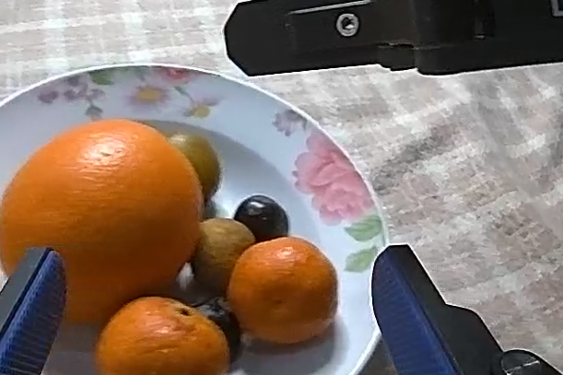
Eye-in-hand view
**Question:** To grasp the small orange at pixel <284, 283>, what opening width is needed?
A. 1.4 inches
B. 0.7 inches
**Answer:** A.

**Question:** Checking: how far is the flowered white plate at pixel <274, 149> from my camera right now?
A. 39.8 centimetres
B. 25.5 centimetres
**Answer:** B.

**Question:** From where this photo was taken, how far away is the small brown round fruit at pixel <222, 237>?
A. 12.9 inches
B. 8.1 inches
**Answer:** B.

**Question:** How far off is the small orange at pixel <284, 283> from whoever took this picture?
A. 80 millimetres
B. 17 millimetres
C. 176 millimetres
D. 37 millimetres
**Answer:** C.

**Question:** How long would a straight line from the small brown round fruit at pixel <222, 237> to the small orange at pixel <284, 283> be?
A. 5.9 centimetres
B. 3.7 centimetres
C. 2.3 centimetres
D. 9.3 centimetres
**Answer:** B.

